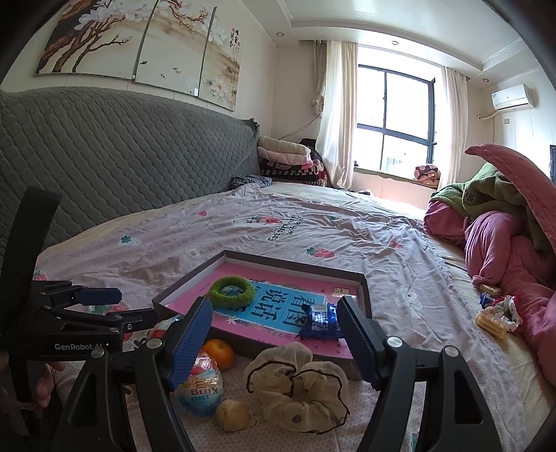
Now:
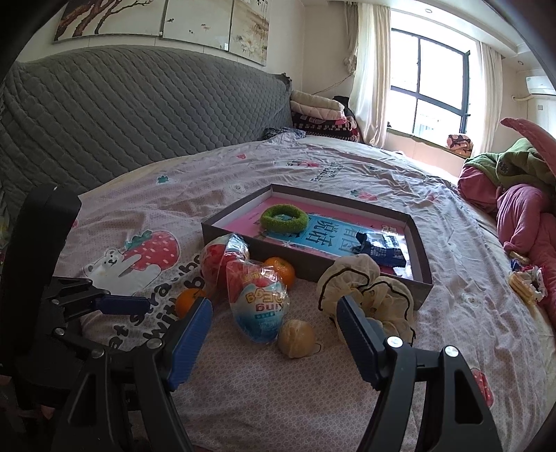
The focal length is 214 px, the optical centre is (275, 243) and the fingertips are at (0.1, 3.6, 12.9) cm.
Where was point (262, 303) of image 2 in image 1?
[196, 388]
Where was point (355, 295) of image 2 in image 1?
[282, 381]
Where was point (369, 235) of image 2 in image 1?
[313, 307]
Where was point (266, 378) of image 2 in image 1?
[205, 446]
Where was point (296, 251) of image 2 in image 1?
[235, 334]
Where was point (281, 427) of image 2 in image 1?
out of view
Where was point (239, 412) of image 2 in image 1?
out of view
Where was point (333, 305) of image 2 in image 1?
[259, 391]
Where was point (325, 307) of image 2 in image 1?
[255, 391]
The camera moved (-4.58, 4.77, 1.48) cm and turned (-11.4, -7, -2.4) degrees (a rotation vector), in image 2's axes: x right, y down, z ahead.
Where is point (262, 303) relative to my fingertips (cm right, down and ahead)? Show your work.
Same point in image 1: (196, 388)
Lens distortion: too large to triangulate
Depth ≈ 16.6 cm
Right of the camera ≈ -1.1 cm
Down from the camera ≈ 4.8 cm
From the fingertips = (right, down, depth) − fingertips = (-1.1, 4.8, 16.6) − (0.1, 3.6, 12.9) = (-1.2, 1.2, 3.7) cm
Would the fingertips close on that exact spot? no
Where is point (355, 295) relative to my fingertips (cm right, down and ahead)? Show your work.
Same point in image 1: (282, 381)
Lens distortion: too large to triangulate
Depth ≈ 17.4 cm
Right of the camera ≈ 6.9 cm
Down from the camera ≈ 4.5 cm
From the fingertips = (right, down, depth) − fingertips = (6.9, 4.5, 17.4) − (0.1, 3.6, 12.9) = (6.8, 0.9, 4.5) cm
Would the fingertips close on that exact spot? no
